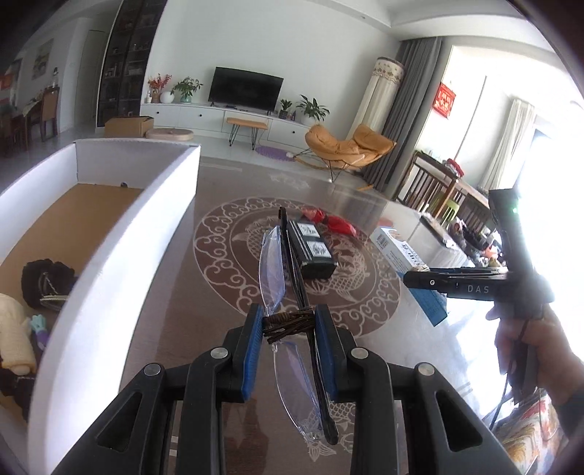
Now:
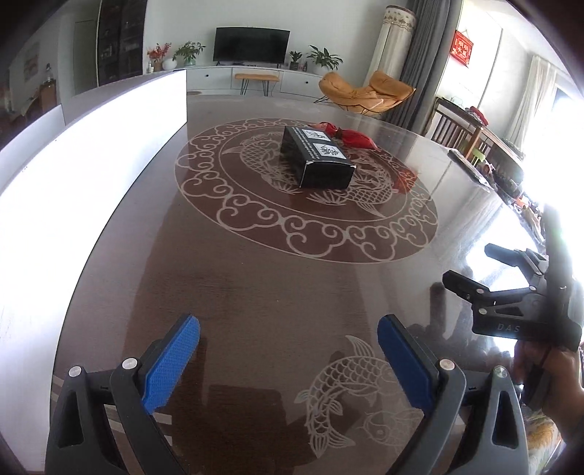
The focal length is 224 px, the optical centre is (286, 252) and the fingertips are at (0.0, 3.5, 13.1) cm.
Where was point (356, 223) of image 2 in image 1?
[335, 309]
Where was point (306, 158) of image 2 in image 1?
[302, 258]
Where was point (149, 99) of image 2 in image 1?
[175, 186]
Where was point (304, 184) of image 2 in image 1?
[298, 277]
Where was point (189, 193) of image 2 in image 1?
[212, 280]
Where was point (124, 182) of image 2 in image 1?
[155, 262]
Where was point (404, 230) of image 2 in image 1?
[371, 311]
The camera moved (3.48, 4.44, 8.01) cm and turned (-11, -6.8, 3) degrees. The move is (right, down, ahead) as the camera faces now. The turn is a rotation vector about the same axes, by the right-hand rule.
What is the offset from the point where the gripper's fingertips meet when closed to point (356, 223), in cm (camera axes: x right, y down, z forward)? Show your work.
In image 1: (335, 309)
Lens distortion: too large to triangulate
Depth by eye ≈ 20.9 cm
Right of the camera ≈ 6.9 cm
Down from the camera ≈ -2.8 cm
Offset = (right, down, depth) - fingertips = (6.9, -2.8, 20.9) - (0.0, 3.5, 13.1) = (6.9, -6.3, 7.8) cm
Would the fingertips close on that exact spot? no
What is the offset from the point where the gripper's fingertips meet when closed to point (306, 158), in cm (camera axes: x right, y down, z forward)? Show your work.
In image 1: (302, 258)
Lens distortion: too large to triangulate
Depth by eye ≈ 20.6 cm
Right of the camera ≈ 2.0 cm
Down from the camera ≈ -9.3 cm
Offset = (right, down, depth) - fingertips = (2.0, -9.3, 20.6) - (0.0, 3.5, 13.1) = (2.0, -12.8, 7.5) cm
Would the fingertips close on that exact spot? no
